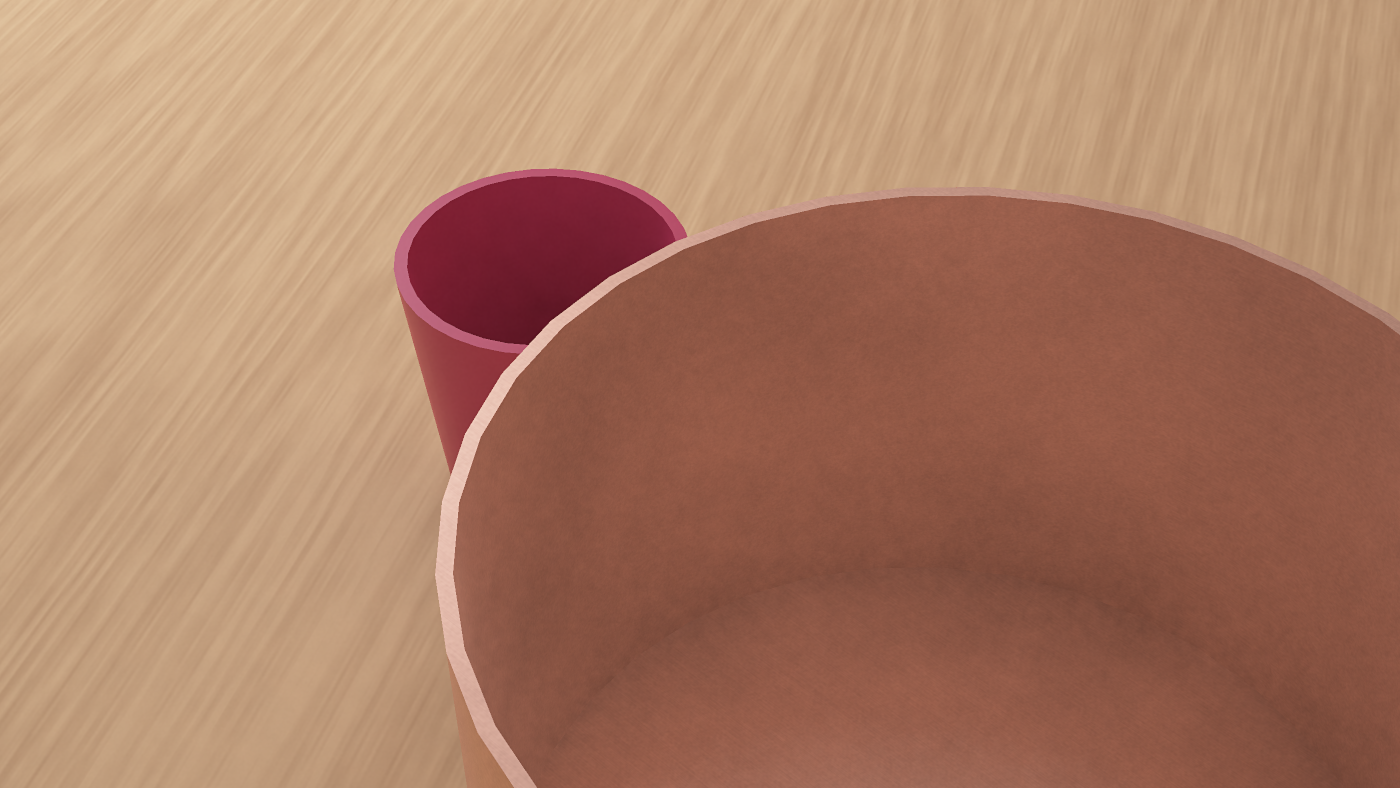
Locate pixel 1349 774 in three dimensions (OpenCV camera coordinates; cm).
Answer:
(14.3, 8.4, 44.3)

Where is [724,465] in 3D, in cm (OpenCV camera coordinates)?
(0.6, 1.6, 45.3)

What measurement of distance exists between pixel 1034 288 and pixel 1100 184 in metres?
0.194

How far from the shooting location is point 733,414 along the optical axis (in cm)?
44.4

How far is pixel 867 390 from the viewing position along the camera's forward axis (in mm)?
454

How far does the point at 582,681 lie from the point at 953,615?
9.2 centimetres

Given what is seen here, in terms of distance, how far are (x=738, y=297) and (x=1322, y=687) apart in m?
0.157

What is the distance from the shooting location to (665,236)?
1.538 ft

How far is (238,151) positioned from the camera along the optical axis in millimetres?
625

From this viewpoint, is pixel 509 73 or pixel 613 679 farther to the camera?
pixel 509 73

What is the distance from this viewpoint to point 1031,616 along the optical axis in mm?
482

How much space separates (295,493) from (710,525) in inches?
4.67

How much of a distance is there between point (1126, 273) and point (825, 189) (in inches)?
7.83

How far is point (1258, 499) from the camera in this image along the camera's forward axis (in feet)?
1.440

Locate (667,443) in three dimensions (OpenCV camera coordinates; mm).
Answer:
(-7, 11, 437)

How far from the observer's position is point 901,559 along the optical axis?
0.491m

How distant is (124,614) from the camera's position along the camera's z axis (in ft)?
1.590

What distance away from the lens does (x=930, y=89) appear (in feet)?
2.149

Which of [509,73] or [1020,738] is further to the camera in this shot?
[509,73]

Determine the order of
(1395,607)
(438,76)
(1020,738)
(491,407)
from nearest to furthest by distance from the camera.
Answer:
(491,407) < (1395,607) < (1020,738) < (438,76)

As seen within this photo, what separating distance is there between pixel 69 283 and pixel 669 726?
0.778 ft

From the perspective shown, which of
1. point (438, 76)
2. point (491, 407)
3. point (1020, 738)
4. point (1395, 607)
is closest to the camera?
point (491, 407)

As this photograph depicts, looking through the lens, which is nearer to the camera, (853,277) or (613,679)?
(853,277)
